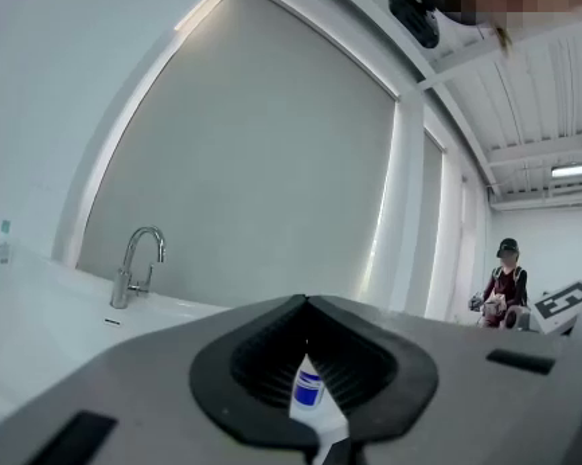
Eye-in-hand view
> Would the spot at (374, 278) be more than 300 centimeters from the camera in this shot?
no
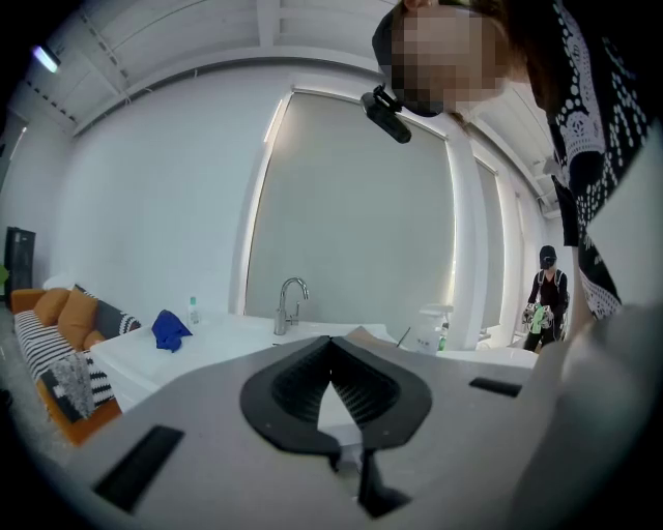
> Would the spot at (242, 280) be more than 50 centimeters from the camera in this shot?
yes
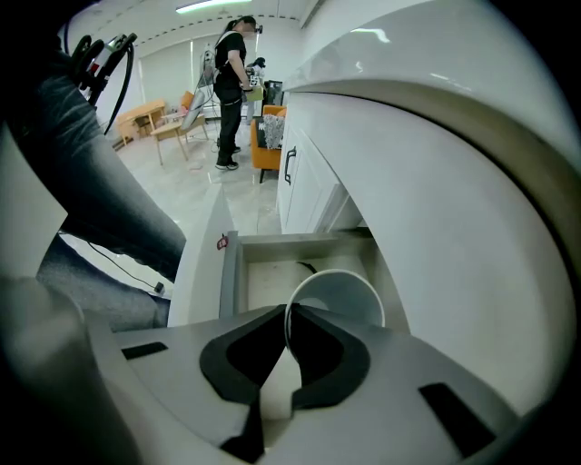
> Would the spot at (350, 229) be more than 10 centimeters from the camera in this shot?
yes
